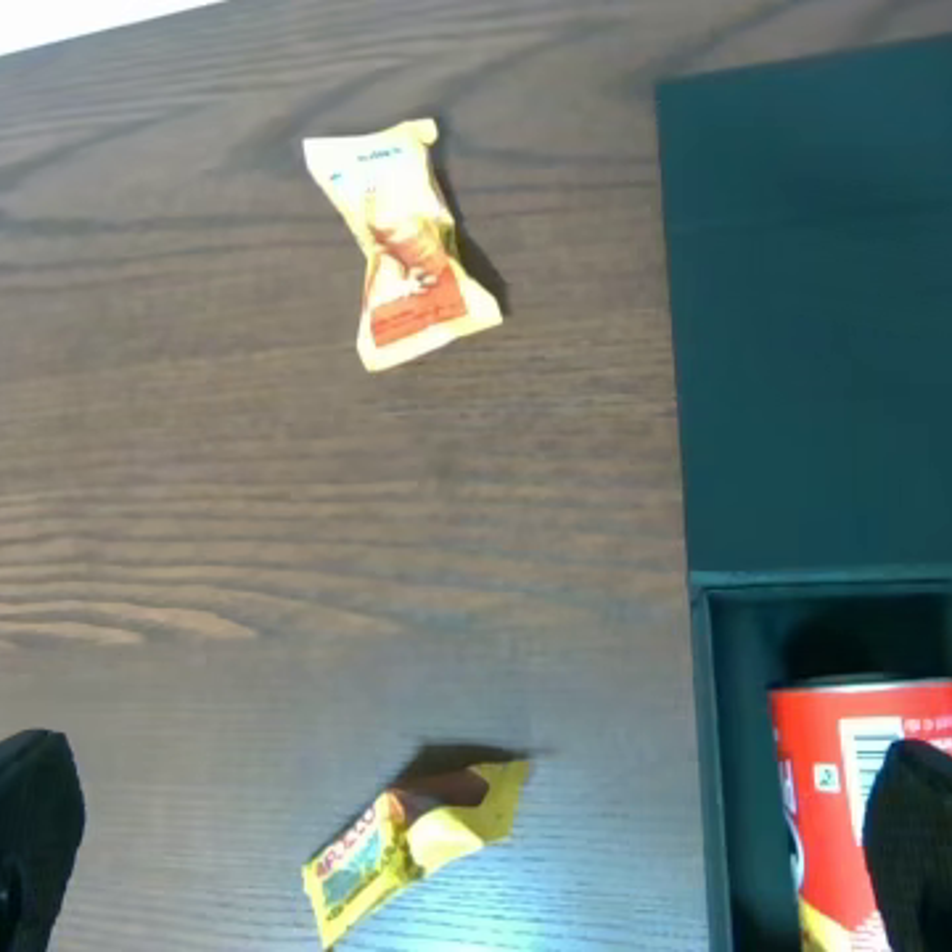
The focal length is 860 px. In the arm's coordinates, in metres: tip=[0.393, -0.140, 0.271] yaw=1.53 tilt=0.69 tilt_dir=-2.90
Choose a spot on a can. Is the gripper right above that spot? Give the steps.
Can: at (839, 717)
Where the gripper would land: (612, 687)
Offset right in the picture ~ 0.077 m
Offset up in the picture ~ -0.006 m
Picture right, in the arm's axes = (cos(yaw), sin(yaw)) = (cos(1.53), sin(1.53)) = (0.041, 0.999)
Picture up, in the arm's axes = (-sin(yaw), cos(yaw)) = (-0.999, 0.041)
Move = offset right * picture right + offset up * picture up = 0.077 * (0.041, 0.999) + (-0.006) * (-0.999, 0.041) = (0.009, 0.077) m
Target = tip + move = (0.393, -0.140) + (0.009, 0.077) = (0.402, -0.063) m
Length of the move = sqrt(0.009**2 + 0.077**2) = 0.078 m
Lined up (within 0.02 m)? 0.078 >= 0.02, so no
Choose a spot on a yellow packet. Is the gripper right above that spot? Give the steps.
Yellow packet: at (427, 305)
Where the gripper would land: (612, 687)
Offset right in the picture ~ -0.075 m
Offset up in the picture ~ 0.165 m
Picture right, in the arm's axes = (cos(yaw), sin(yaw)) = (cos(1.53), sin(1.53)) = (0.041, 0.999)
Picture up, in the arm's axes = (-sin(yaw), cos(yaw)) = (-0.999, 0.041)
Move = offset right * picture right + offset up * picture up = -0.075 * (0.041, 0.999) + 0.165 * (-0.999, 0.041) = (-0.168, -0.068) m
Target = tip + move = (0.393, -0.140) + (-0.168, -0.068) = (0.225, -0.208) m
Length of the move = sqrt((-0.168)**2 + (-0.068)**2) = 0.181 m
Lined up (within 0.02 m)? 0.181 >= 0.02, so no
